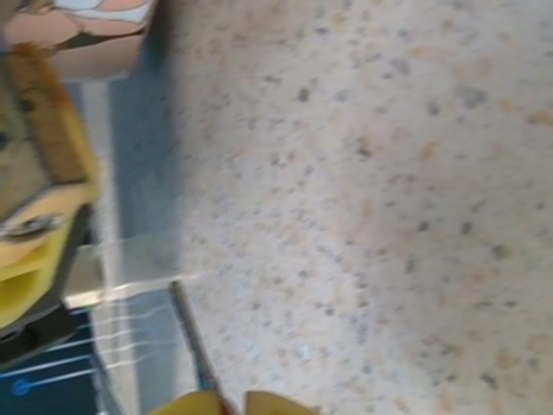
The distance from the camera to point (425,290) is 10.3 cm.
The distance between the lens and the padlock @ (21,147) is 9.3 cm.
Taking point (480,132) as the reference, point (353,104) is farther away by 2.8 cm.
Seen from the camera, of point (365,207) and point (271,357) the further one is point (271,357).
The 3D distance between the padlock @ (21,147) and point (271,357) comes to 10.1 cm.
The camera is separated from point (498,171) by 8.4 cm.
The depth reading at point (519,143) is 8.0 cm.
